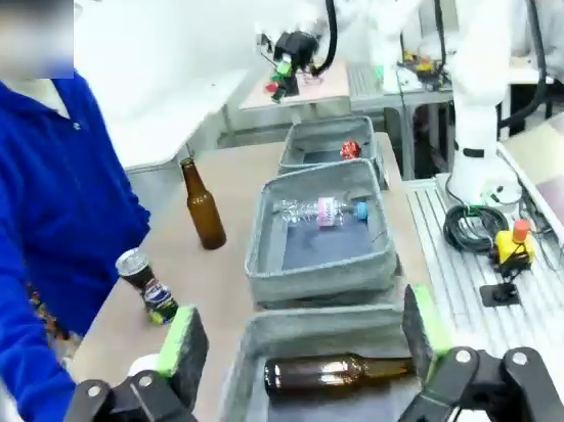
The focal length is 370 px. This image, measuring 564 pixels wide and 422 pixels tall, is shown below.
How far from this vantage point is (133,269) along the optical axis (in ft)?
1.72

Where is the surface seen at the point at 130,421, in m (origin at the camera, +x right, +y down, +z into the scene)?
(-0.044, 0.061, 0.089)

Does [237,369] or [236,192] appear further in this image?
[236,192]

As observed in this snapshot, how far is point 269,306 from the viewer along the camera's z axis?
0.56 m

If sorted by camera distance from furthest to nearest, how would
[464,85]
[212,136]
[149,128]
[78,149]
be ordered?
[212,136] > [149,128] > [464,85] > [78,149]

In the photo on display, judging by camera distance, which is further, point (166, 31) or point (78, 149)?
point (166, 31)

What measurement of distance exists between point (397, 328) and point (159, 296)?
0.37 meters

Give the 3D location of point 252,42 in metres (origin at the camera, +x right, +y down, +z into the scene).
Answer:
(-0.280, -1.577, 3.220)

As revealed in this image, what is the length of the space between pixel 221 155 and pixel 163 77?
1.93 meters

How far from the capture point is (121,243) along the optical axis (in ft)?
2.68

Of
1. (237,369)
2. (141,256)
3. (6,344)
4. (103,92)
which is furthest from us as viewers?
(103,92)

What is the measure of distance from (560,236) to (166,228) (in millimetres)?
922

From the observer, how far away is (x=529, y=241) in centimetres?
68.4

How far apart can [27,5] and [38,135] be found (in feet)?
0.79

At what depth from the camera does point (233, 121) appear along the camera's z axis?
11.306 feet

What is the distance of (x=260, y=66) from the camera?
3.35 metres

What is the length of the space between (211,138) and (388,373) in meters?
3.11

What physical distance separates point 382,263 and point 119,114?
2199 mm

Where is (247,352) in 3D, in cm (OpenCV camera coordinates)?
(-4.5, 18.1, 45.1)

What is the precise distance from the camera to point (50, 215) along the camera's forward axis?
61.0 centimetres

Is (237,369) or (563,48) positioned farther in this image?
(563,48)

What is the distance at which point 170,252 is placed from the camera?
2.494ft

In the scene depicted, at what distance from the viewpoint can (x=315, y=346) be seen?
0.47 m
